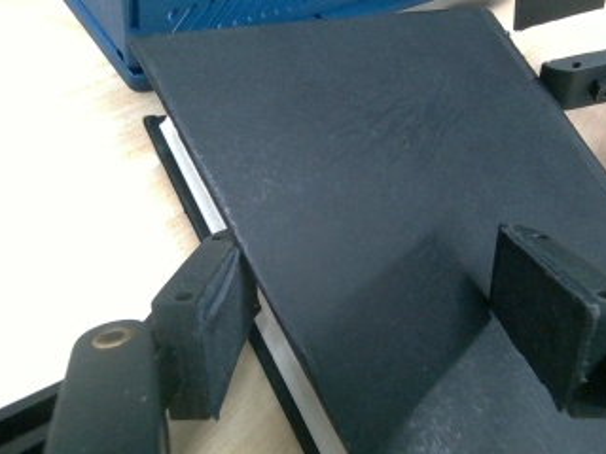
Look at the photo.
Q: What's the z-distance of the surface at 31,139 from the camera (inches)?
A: 4.8 inches.
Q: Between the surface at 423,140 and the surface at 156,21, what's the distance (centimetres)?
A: 8.6 centimetres.
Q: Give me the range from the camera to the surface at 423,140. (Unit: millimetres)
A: 110 millimetres.
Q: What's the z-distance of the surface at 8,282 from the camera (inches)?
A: 4.2 inches.
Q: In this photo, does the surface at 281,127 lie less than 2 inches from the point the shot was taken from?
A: No.
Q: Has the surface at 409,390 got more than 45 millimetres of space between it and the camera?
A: Yes.
